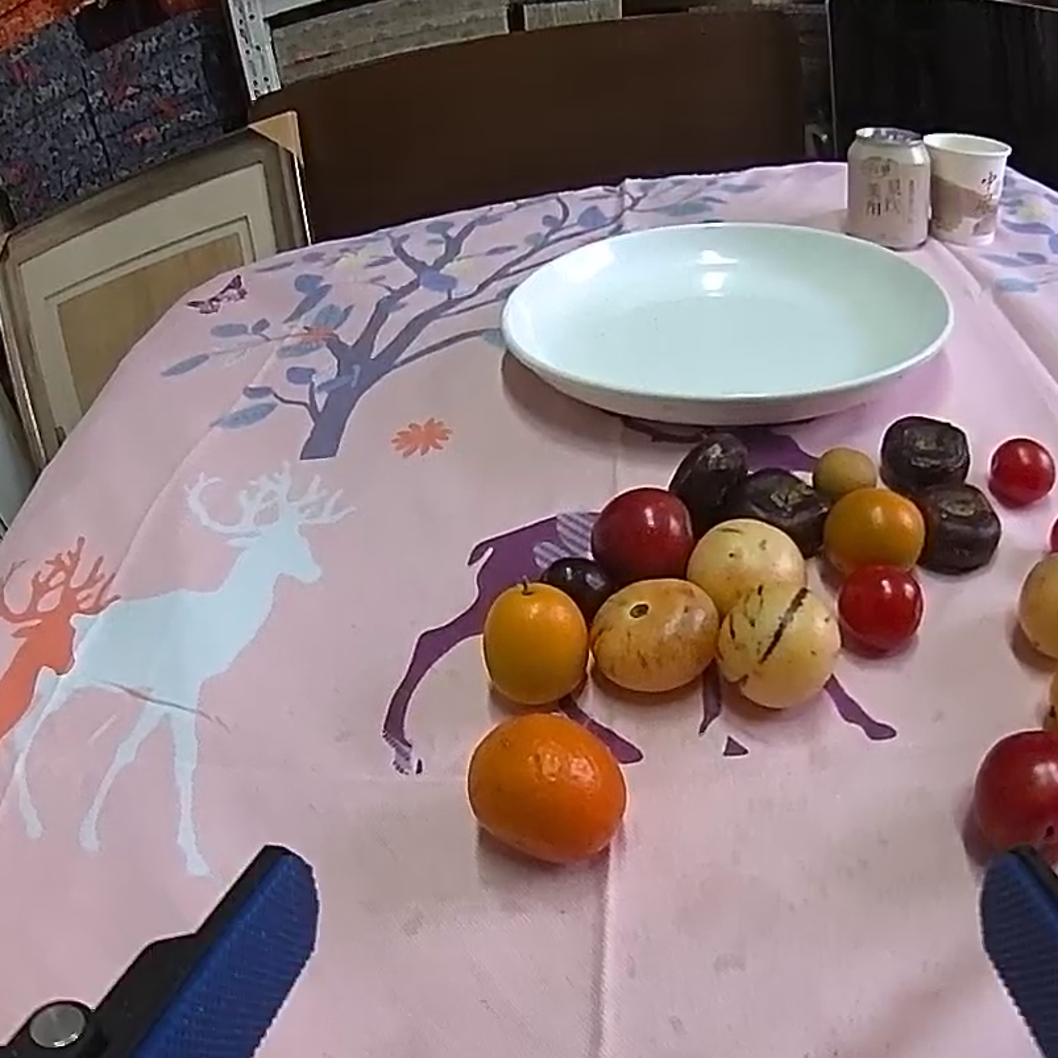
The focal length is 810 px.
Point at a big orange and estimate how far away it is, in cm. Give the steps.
Location: (544, 781)
Endpoints: (474, 750), (619, 823)
Size in pixels = sqrt((619 - 474)^2 + (823 - 750)^2) = 162 px
Physical size ≈ 4.5 cm
Distance from the camera = focal length * physical size / size in pixels = 810 * 4.5 / 162 = 22.5 cm
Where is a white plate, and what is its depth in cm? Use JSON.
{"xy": [676, 323], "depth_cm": 47.1}
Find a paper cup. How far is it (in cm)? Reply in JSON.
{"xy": [962, 162], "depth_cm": 51.3}
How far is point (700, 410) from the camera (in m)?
0.357
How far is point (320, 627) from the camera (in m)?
0.319
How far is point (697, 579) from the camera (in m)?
0.289
